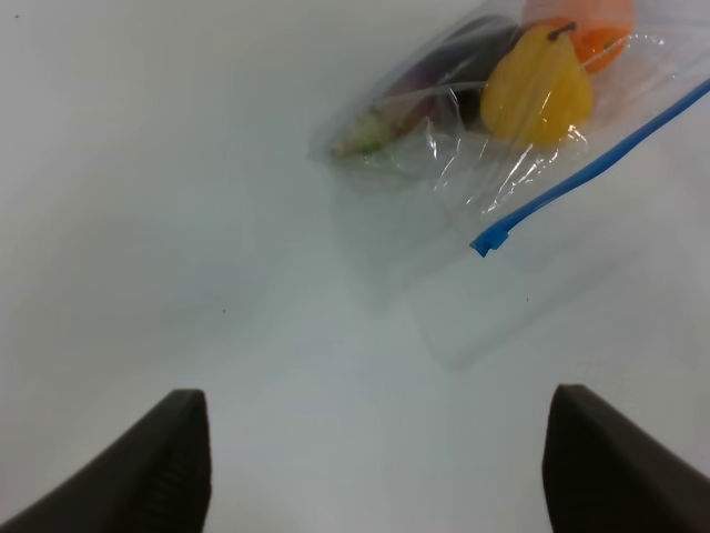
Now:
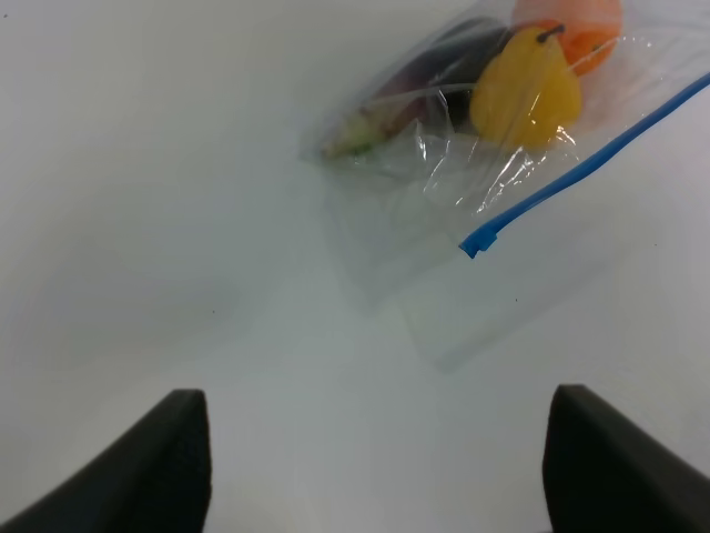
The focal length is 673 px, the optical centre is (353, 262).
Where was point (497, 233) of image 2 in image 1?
[509, 232]
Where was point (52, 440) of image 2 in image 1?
[65, 439]
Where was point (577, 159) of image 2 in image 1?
[589, 157]
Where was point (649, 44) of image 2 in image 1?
[661, 42]
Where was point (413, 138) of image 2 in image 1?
[423, 136]
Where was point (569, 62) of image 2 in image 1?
[581, 60]
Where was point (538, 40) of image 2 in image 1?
[549, 38]
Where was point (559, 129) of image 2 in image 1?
[571, 128]
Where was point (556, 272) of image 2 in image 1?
[568, 271]
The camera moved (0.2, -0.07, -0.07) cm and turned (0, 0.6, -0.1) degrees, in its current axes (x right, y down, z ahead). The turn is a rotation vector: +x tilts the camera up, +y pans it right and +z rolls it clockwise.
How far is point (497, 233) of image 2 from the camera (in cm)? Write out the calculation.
Match in image 1: (509, 232)
Lens distortion: small
Without the rotation = (509, 232) rotated by (0, -0.6, 0.1) degrees = (502, 232)
Parallax in x = 502 - 497 = 5 px, too small to triangulate
Estimated depth: about 42.3 cm
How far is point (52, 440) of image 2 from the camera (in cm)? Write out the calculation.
Match in image 1: (65, 439)
Lens distortion: small
Without the rotation = (65, 439) rotated by (0, -0.6, 0.1) degrees = (56, 439)
Parallax in x = 56 - 52 = 4 px, too small to triangulate
Estimated depth: about 34.4 cm
